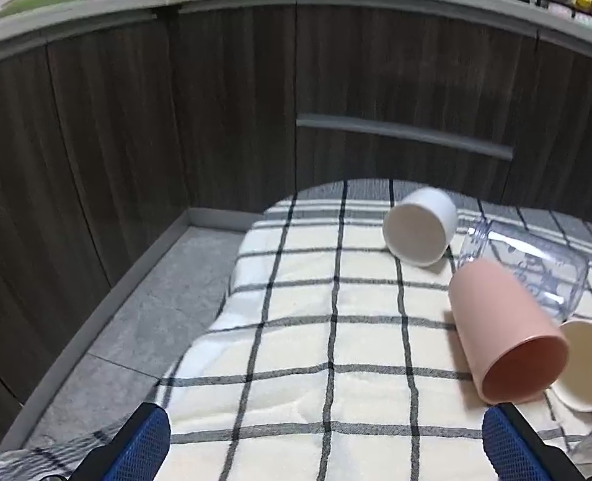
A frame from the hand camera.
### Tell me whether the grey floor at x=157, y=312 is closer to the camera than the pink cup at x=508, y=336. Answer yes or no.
no

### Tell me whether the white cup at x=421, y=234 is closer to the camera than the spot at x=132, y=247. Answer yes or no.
yes

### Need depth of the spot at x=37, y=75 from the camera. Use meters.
0.580 m

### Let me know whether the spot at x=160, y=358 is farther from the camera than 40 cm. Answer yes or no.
yes

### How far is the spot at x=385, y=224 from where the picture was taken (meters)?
0.373 m

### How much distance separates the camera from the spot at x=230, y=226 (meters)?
1.292 m

